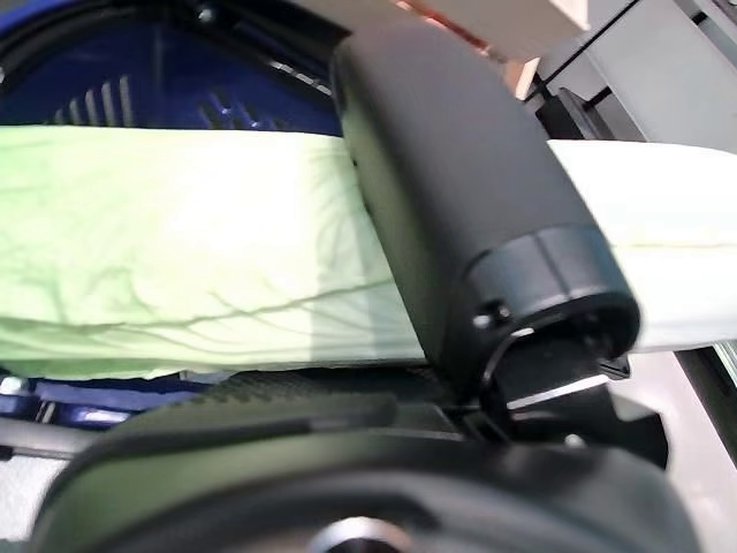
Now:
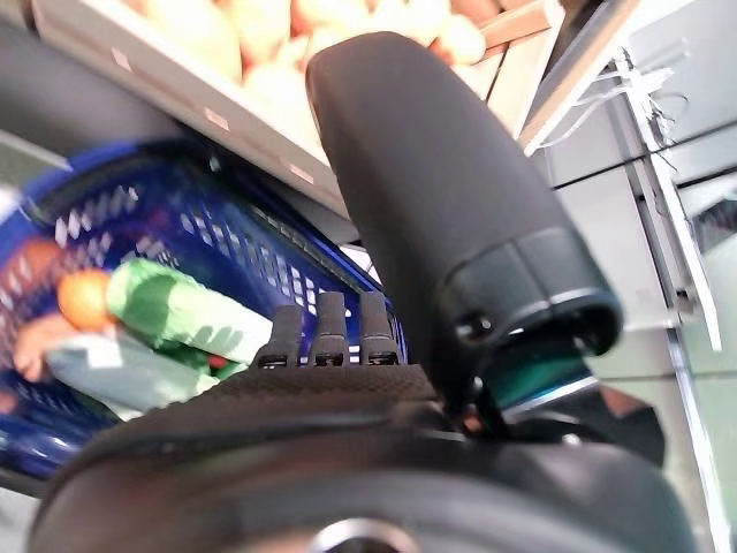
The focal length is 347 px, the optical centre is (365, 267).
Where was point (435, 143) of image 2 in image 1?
moved
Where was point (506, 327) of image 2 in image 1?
on the gripper
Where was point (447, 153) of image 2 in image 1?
moved
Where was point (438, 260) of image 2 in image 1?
on the gripper
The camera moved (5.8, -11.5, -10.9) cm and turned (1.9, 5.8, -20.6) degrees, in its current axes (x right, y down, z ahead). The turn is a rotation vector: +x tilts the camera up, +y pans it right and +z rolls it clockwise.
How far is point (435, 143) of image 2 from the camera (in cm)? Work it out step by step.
In image 1: it moved, so can't triangulate
Depth ≈ 6.2 cm
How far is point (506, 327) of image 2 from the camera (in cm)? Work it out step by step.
In image 1: it moves with the camera, so can't triangulate
Depth ≈ 4.9 cm
